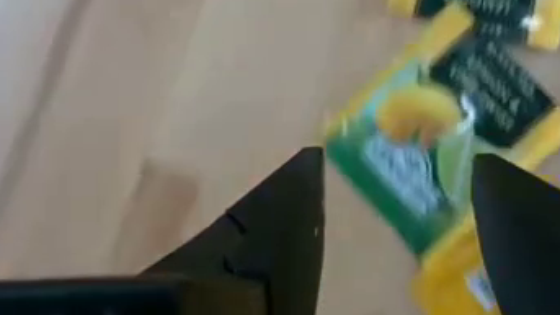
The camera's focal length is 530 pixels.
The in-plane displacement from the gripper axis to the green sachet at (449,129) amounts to 23 millimeters to the right and 28 millimeters down.
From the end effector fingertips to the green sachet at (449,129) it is 88 millimeters.
